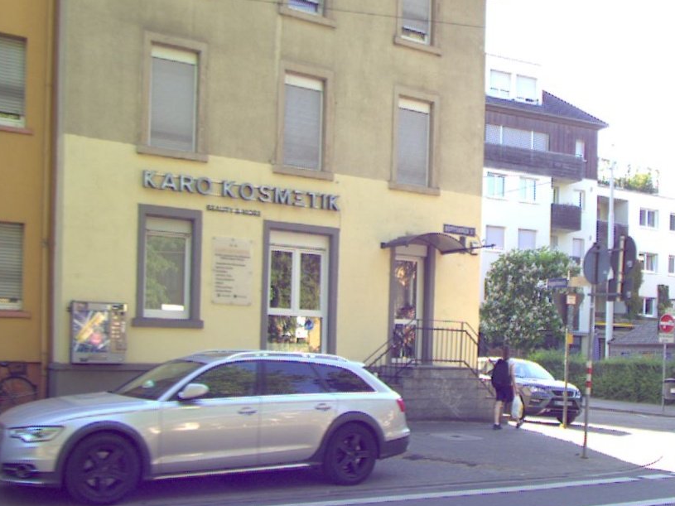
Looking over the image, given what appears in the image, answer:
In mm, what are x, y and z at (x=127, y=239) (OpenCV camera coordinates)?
(-3708, -199, 14622)

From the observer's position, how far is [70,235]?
46.5ft

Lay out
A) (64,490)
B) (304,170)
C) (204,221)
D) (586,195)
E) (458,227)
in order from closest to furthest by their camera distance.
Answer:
(64,490)
(204,221)
(304,170)
(458,227)
(586,195)

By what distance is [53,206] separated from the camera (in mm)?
14355

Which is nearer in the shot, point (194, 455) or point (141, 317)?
point (194, 455)

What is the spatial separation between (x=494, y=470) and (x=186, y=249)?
751 cm

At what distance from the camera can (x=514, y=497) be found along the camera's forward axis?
826 cm

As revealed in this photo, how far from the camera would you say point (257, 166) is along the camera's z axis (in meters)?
16.0

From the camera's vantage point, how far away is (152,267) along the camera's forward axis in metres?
15.1

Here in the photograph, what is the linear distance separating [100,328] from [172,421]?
6204mm

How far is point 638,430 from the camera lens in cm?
1665

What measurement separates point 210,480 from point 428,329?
9714 mm

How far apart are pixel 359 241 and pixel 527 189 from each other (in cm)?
3277

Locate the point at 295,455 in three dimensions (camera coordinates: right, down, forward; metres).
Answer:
(-0.48, 2.20, 9.03)

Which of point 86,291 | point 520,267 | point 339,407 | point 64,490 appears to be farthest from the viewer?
point 520,267

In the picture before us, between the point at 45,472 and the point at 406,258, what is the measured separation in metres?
14.0

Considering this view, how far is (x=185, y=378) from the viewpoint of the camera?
27.8 ft

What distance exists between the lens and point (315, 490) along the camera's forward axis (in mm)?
8725

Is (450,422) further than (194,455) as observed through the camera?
Yes

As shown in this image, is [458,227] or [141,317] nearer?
[141,317]

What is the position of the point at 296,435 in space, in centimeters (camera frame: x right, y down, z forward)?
(-48, 199, 916)

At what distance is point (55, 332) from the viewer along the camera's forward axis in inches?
548

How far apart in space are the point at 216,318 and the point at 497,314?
25187 millimetres
